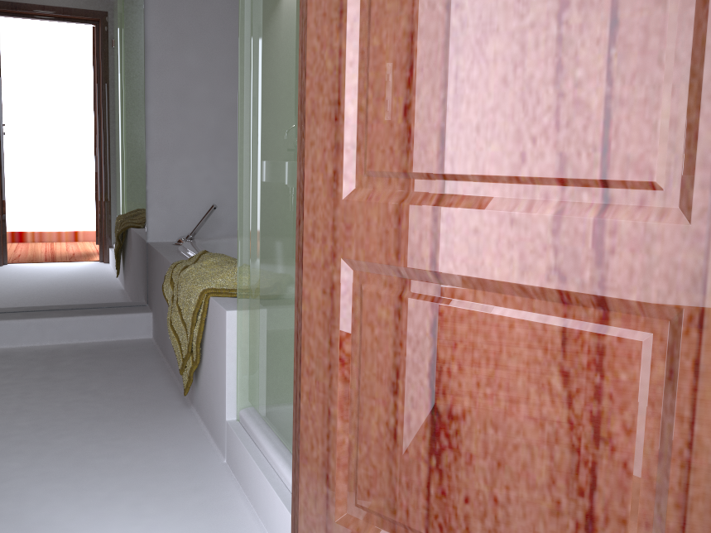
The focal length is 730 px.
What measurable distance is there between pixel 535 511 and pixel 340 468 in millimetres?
341

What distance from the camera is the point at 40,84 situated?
3409 millimetres

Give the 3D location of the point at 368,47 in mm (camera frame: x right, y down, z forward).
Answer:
(19, -317, 1056)

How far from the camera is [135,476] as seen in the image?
2.06 m

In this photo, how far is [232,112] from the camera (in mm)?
3788

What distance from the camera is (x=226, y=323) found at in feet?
6.92

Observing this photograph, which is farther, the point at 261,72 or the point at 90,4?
the point at 90,4

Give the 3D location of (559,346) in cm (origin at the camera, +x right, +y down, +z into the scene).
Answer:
(25, 10, 89)

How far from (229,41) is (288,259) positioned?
233cm

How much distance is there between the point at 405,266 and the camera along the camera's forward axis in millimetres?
1037

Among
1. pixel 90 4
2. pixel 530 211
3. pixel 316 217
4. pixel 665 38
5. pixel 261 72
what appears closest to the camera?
pixel 665 38

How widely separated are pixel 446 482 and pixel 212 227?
9.78 feet

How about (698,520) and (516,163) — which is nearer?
(698,520)

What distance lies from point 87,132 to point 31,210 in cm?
45

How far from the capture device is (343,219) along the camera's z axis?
1110 mm

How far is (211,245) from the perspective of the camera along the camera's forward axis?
358cm

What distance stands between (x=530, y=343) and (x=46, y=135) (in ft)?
10.2

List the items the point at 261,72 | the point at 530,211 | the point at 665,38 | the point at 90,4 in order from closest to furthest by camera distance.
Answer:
the point at 665,38 → the point at 530,211 → the point at 261,72 → the point at 90,4

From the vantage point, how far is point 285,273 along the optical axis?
177cm

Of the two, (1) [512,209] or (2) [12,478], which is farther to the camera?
(2) [12,478]

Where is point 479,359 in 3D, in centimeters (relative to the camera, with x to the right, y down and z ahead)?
(16, 12, 97)

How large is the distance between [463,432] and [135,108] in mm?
3024

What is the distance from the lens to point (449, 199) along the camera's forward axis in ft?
3.22
